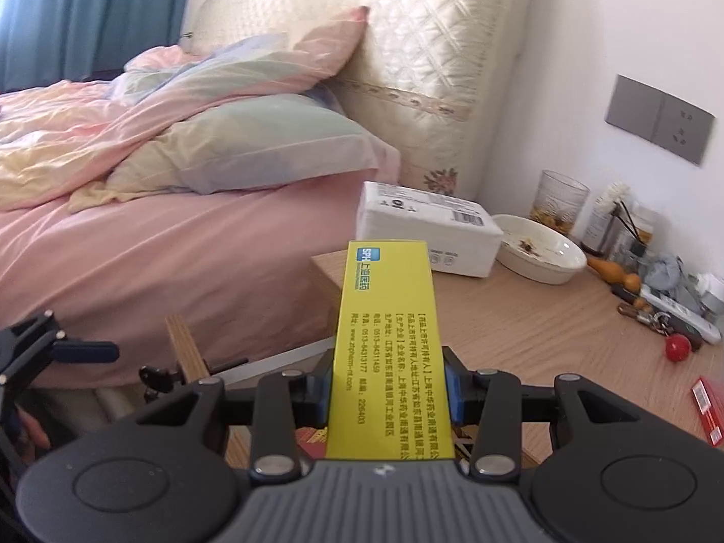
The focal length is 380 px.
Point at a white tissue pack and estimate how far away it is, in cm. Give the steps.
Location: (462, 237)
Edge pixels: (357, 214), (498, 246)
Size in pixels = √((498 − 357)² + (246 − 214)²) = 145 px
Actual size ≈ 13.6 cm
Depth = focal length × actual size / size in pixels = 380 × 13.6 / 145 = 35.6 cm
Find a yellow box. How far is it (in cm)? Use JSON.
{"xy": [389, 411], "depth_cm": 10.4}
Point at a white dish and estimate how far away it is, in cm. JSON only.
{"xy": [550, 265], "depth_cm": 37.5}
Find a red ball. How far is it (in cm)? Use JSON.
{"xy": [677, 345], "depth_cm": 30.0}
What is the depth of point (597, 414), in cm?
7.7
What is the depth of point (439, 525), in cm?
4.3
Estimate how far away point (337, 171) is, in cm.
48.1
